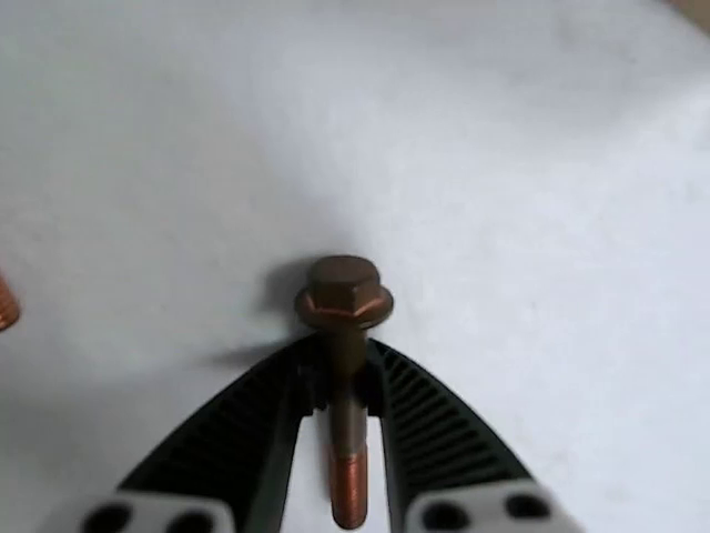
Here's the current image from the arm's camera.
I need to know: is the surface at <418, 511> over 1.9 inches from the camera? Write 1 for yes and 0 for no.
1
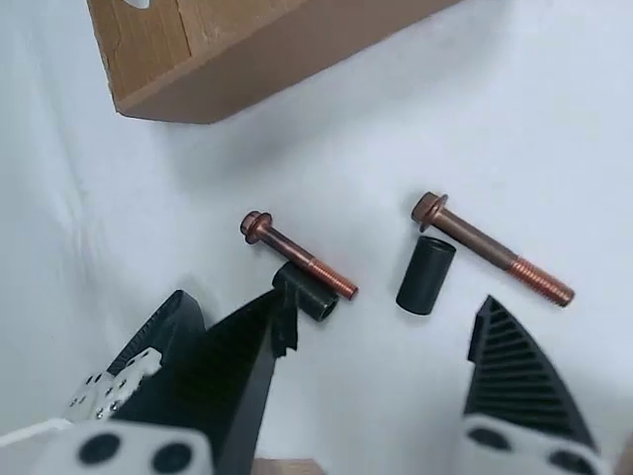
I need to know: is the loose sleeve @ <425, 276> over 3 inches from the camera? Write 1 for yes and 0 for no.
1
